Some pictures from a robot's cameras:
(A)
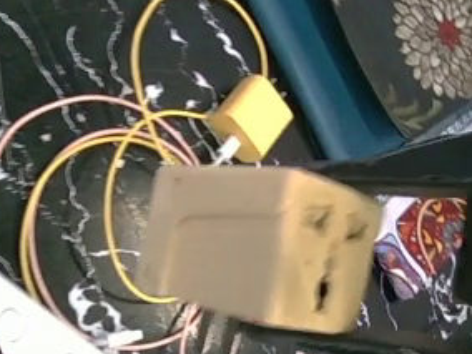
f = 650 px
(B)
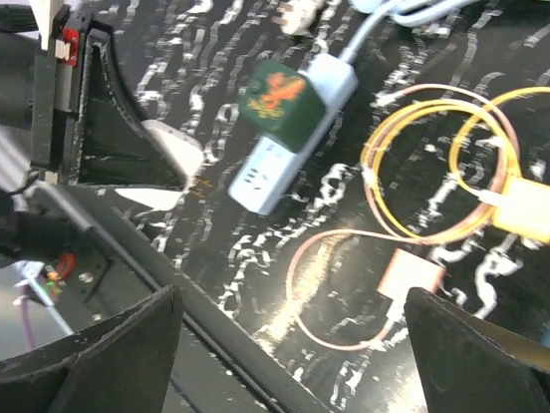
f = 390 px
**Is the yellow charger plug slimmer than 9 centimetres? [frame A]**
Yes.

